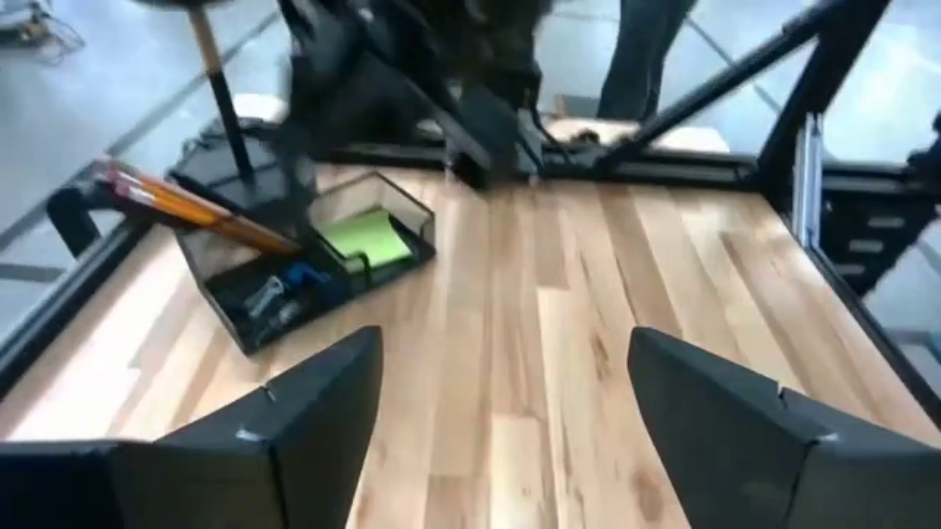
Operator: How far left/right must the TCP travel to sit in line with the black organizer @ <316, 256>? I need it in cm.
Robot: left 15.7 centimetres
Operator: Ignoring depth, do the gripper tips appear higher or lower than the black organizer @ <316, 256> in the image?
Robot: lower
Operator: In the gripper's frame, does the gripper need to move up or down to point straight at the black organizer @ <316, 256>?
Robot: down
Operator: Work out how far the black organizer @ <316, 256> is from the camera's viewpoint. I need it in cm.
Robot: roughly 44.2 centimetres
